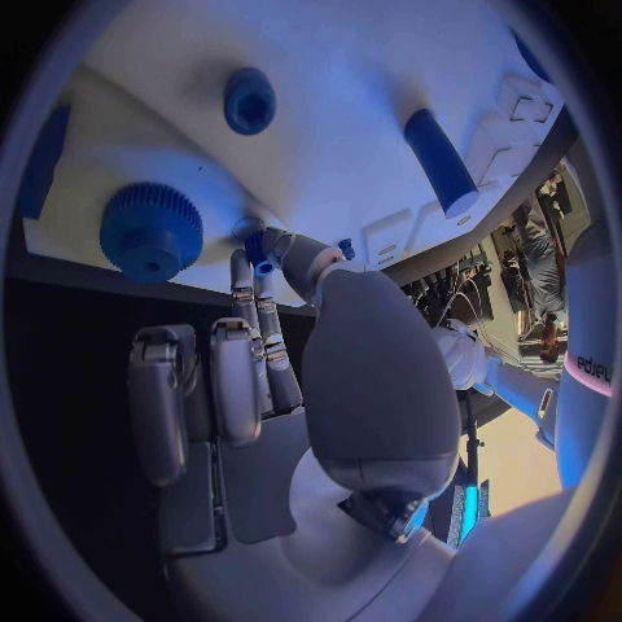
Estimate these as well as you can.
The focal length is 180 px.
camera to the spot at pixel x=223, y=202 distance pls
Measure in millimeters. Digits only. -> 86
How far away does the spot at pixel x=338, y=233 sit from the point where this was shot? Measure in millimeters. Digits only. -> 157
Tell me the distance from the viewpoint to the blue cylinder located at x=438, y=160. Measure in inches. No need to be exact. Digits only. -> 2
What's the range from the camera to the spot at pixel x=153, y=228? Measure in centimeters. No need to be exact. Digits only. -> 6
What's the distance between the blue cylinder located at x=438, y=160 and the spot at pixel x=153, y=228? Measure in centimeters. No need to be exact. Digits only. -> 13
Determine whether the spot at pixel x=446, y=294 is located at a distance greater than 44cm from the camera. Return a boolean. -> true
